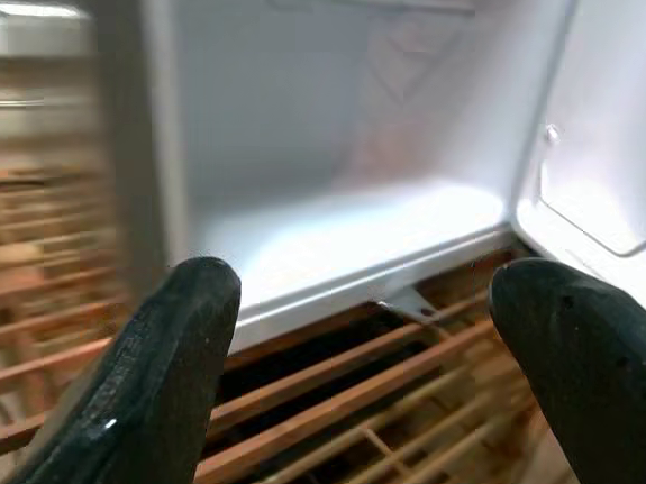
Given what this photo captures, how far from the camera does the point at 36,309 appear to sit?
0.372 m

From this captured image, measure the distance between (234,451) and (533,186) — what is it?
0.337 metres

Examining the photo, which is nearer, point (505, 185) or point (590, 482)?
point (590, 482)

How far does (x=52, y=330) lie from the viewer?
345 mm

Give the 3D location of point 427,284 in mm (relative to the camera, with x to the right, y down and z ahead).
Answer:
(100, 41, 439)

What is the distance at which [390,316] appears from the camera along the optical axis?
0.402 metres

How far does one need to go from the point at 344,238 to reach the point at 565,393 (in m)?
0.357

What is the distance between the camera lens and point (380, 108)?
1.726ft

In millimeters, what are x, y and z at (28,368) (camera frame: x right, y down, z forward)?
(-192, 83, 300)

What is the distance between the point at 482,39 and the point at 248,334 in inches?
14.67

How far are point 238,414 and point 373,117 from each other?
1.179ft

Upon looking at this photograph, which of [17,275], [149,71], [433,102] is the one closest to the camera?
[149,71]

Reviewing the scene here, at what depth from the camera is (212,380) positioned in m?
0.085

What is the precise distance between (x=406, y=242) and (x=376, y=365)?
127 millimetres

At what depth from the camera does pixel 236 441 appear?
0.306 meters

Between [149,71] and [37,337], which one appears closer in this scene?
[149,71]

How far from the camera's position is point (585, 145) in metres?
0.370

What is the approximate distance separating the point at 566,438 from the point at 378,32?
48.1 cm

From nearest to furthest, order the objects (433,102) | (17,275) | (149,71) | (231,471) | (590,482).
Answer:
(590,482), (149,71), (231,471), (17,275), (433,102)

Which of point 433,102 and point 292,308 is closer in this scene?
point 292,308

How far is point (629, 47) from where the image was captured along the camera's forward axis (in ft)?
1.094

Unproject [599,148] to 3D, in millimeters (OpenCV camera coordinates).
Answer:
(220, -74, 360)

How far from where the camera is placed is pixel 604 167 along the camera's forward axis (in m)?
0.357
